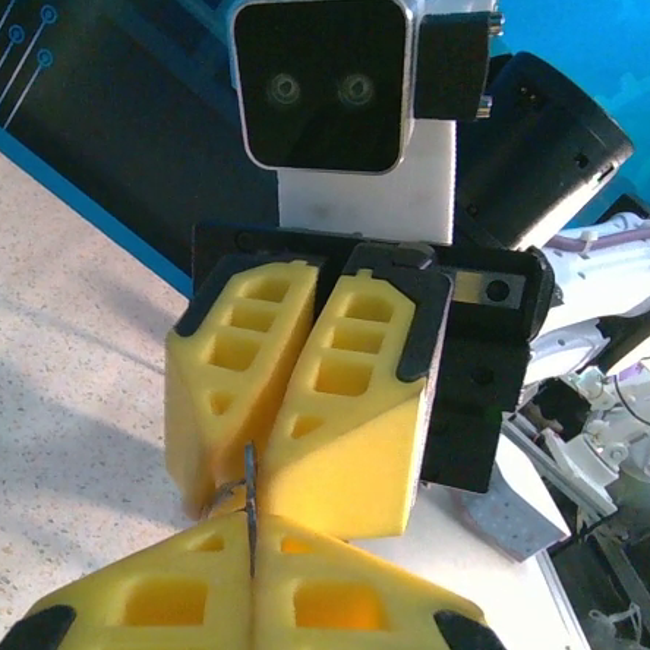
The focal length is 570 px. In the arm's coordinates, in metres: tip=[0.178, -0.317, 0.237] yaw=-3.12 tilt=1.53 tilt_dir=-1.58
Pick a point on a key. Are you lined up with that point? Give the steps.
Key: at (249, 501)
Spot straight below the gripper: below the picture
Gap right in the picture ≈ -0.007 m
Gap up in the picture ≈ 0.000 m
Picture right, in the arm's axes = (cos(yaw), sin(yaw)) = (cos(-3.12), sin(-3.12)) = (-1.000, -0.022)
Picture up, in the arm's axes = (-sin(yaw), cos(yaw)) = (0.022, -1.000)
Move = gap right × picture right + gap up × picture up = -0.007 × (-1.000, -0.022) + 0.000 × (0.022, -1.000) = (0.007, 0.000) m
Goal = tip + move = (0.178, -0.317) + (0.007, 0.000) = (0.185, -0.317) m
Distance to move = √(0.007² + 0.000²) = 0.007 m
Lined up (within 0.02 m)? 0.007 < 0.02, so yes
